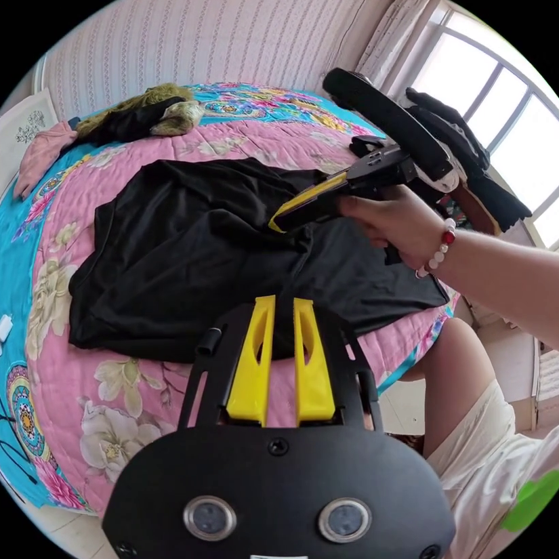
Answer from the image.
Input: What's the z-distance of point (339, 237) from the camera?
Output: Approximately 349 mm.
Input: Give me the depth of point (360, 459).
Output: 35 mm from the camera.
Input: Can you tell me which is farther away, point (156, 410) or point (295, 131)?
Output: It's point (295, 131).
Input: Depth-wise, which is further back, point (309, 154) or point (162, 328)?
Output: Looks like point (309, 154).
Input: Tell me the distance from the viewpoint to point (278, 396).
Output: Roughly 203 mm from the viewpoint.
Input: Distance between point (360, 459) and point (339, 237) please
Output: Approximately 351 mm.
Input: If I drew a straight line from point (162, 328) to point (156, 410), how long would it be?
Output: 97 mm
